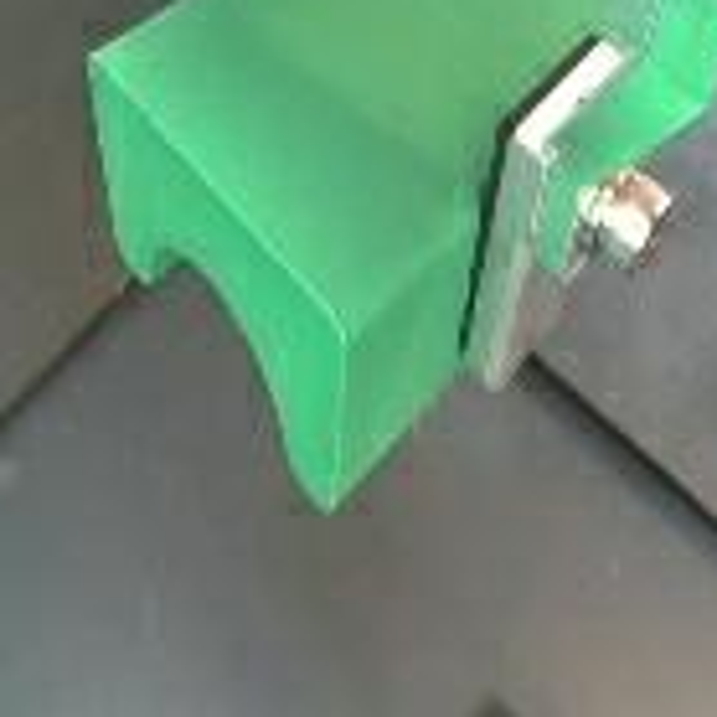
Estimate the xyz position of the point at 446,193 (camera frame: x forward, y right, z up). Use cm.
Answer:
(12.4, 1.3, 1.9)

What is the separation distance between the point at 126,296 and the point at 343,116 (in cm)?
26.0

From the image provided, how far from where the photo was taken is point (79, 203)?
0.34 metres

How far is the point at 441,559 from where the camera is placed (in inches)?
13.26

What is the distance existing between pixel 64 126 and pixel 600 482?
25.9cm

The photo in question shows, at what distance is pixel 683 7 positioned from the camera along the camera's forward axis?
0.333ft

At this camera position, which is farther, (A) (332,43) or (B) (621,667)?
(B) (621,667)

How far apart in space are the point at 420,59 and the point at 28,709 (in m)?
0.25

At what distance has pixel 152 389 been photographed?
1.156 feet

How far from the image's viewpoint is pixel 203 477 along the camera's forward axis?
33.9 cm

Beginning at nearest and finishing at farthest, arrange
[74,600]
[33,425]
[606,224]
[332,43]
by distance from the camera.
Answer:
[606,224], [332,43], [74,600], [33,425]

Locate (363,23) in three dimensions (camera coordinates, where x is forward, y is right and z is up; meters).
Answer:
(0.144, 0.001, 0.045)

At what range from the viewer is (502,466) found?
14.05 inches

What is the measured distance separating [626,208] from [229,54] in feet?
0.23

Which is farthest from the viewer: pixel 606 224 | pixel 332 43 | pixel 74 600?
pixel 74 600

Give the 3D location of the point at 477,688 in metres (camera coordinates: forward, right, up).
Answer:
(0.317, 0.046, -0.096)

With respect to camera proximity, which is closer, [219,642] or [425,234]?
[425,234]

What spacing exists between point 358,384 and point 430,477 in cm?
23.7

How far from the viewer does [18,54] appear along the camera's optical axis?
32.3cm

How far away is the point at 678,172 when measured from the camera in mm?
344

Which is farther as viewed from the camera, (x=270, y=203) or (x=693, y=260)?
(x=693, y=260)

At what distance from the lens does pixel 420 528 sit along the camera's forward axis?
0.34 meters
